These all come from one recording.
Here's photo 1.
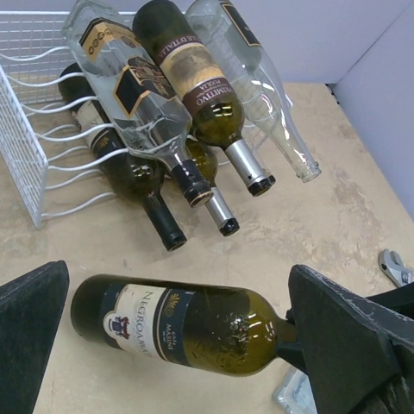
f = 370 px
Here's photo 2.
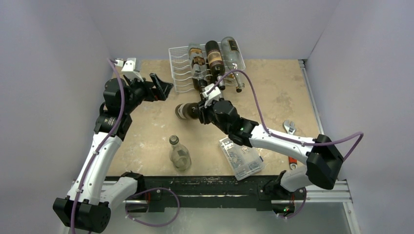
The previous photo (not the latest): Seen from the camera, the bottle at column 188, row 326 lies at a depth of 11.9 inches.
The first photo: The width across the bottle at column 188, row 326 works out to 2.7 inches.
